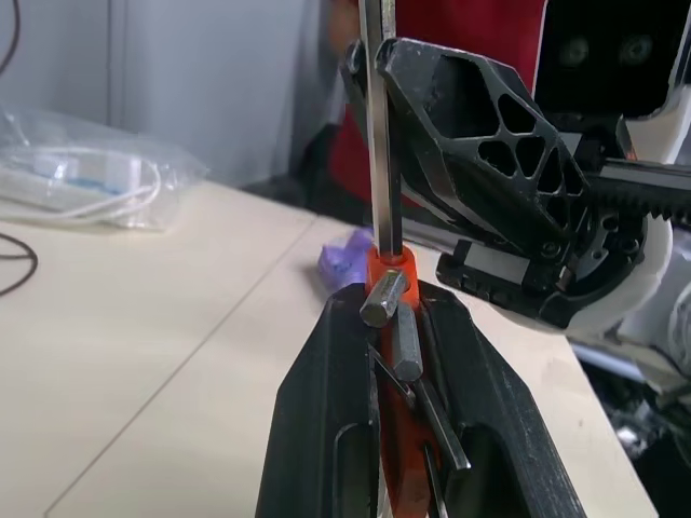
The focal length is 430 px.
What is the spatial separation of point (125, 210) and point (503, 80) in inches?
20.00

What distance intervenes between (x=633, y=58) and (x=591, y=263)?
62mm

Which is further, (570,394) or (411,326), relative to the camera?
(570,394)

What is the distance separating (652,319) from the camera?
183 mm

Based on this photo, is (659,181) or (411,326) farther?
(659,181)

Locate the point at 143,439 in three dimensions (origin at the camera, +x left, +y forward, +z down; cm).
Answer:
(12.6, 26.9, 11.1)

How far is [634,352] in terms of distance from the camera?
199mm

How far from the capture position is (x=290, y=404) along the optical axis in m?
0.06

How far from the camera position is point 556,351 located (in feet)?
1.70

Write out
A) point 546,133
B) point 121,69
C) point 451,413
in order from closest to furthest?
point 451,413 < point 546,133 < point 121,69

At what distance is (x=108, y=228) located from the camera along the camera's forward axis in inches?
19.66

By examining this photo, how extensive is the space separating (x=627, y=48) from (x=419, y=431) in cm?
12.3

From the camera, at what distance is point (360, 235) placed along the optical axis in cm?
53.1

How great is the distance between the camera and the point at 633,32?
0.12 meters

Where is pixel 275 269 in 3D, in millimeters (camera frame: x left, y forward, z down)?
(82, 518, 7)

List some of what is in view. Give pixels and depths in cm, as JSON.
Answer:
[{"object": "hex key holder", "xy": [391, 267], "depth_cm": 7.9}]

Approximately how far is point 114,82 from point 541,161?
106.4 cm

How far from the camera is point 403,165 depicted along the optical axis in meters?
0.08
